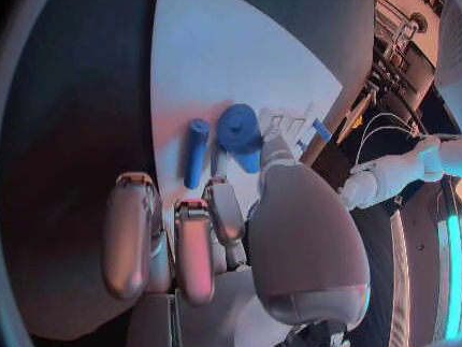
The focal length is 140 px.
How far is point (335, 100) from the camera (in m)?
0.311
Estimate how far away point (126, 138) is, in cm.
7.0
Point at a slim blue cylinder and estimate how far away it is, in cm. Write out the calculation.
Position in the image: (195, 153)
Endpoints: (192, 188), (199, 119)
Span in pixels = sqrt((199 - 192)^2 + (188 - 119)^2) = 69 px
True span ≈ 4.8 cm
Depth = focal length * true span / span in pixels = 140 * 4.8 / 69 = 9.7 cm
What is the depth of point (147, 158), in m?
0.091
